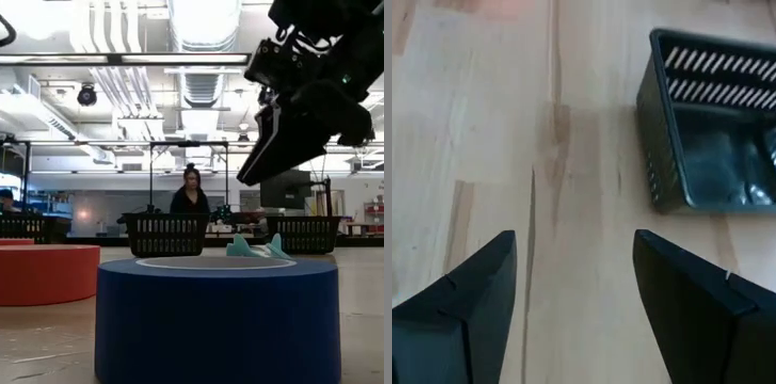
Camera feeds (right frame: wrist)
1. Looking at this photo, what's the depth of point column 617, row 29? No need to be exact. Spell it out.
two hundred seventy-seven millimetres
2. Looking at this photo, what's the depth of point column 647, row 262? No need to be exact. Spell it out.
ninety-six millimetres
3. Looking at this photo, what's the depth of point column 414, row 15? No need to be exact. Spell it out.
two hundred twenty-two millimetres
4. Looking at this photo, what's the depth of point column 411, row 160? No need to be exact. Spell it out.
one hundred eighty-six millimetres
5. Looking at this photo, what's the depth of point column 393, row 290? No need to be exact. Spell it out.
one hundred sixty-one millimetres
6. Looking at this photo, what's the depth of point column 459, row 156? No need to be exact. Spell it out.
one hundred ninety-seven millimetres
